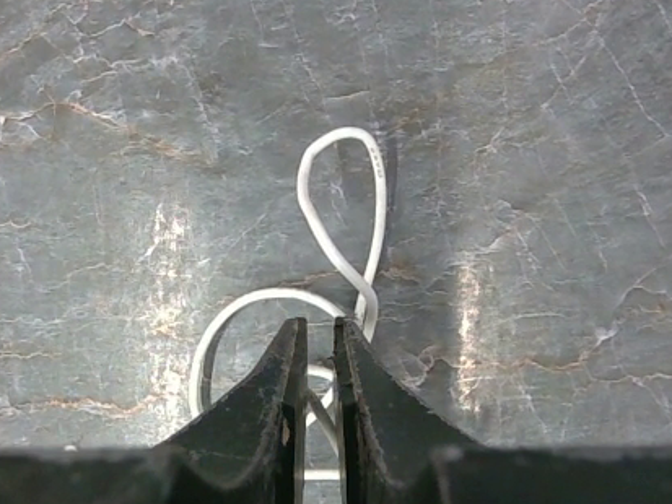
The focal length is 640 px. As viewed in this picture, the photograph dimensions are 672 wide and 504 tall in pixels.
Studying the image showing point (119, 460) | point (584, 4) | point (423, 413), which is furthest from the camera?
point (584, 4)

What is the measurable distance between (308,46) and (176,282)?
0.07 metres

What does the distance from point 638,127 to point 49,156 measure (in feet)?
0.54

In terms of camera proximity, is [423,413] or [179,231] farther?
[179,231]

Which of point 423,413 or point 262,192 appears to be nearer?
point 423,413

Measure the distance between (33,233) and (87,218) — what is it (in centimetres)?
1.7

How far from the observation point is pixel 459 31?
17.0cm

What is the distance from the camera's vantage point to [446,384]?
6.93 inches

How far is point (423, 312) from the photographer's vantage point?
176mm

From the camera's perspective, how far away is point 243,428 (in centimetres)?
8.6

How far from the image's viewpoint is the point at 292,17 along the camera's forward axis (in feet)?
0.57

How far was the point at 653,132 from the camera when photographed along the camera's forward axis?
0.17 meters

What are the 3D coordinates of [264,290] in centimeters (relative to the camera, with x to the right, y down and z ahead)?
(-2.0, 1.1, 17.8)

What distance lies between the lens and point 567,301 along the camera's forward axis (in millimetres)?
172

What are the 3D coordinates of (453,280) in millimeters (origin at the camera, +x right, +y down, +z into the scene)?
(32, 8, 174)

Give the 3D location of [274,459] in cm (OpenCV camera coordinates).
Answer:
(-0.7, 2.5, 7.6)

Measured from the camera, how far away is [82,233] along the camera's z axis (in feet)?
0.60

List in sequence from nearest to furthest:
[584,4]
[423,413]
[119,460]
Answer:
[119,460] → [423,413] → [584,4]

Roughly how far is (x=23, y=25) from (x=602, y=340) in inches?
7.29

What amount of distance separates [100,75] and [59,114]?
0.02 m

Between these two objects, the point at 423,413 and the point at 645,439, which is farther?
the point at 645,439

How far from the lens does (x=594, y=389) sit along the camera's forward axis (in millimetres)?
173

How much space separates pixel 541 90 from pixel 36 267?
15.1 cm
